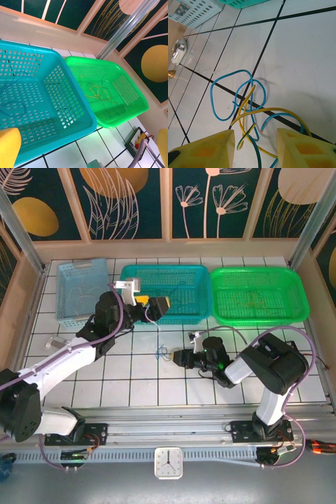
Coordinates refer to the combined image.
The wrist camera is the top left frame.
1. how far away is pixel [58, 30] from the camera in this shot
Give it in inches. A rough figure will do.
About 22 inches
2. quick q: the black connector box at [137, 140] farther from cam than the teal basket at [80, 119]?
Yes
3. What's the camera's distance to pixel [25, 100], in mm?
About 371 millimetres
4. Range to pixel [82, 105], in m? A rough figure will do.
About 0.35 metres
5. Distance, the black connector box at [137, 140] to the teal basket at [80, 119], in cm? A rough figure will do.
About 30 centimetres
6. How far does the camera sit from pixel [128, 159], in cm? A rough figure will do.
About 45 centimetres
